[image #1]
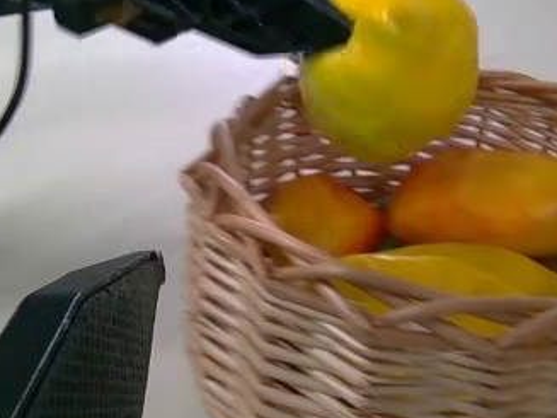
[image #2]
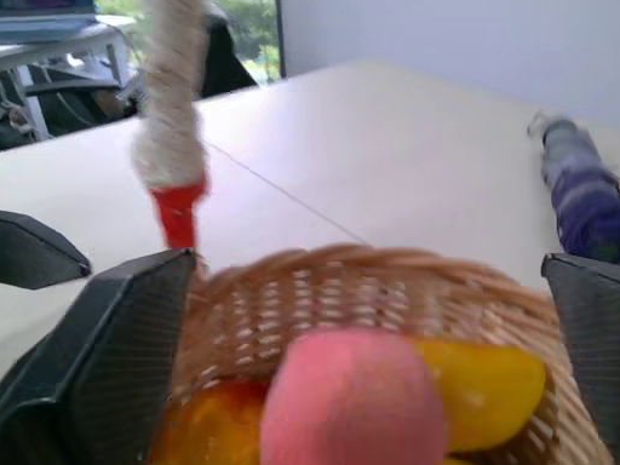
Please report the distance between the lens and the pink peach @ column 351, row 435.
142 mm.
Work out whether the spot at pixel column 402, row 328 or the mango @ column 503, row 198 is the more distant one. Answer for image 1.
The mango @ column 503, row 198.
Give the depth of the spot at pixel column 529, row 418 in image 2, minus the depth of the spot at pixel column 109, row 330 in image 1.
113 mm.
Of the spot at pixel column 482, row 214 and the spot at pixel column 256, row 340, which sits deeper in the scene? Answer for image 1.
The spot at pixel column 482, row 214.
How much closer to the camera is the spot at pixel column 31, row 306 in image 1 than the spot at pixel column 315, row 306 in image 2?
147 mm.
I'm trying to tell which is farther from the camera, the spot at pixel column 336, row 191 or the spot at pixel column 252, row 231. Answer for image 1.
The spot at pixel column 336, row 191.
